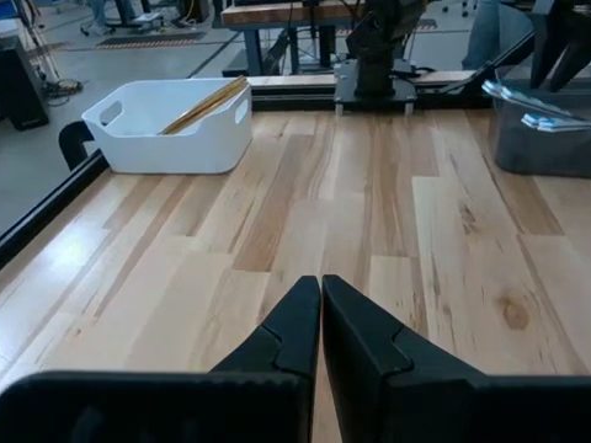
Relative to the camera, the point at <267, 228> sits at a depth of 415 mm.
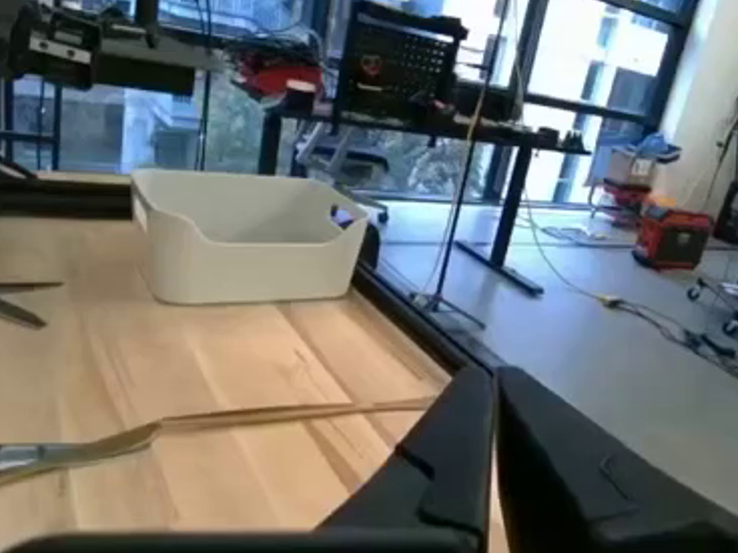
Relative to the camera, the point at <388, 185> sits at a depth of 4054 mm.
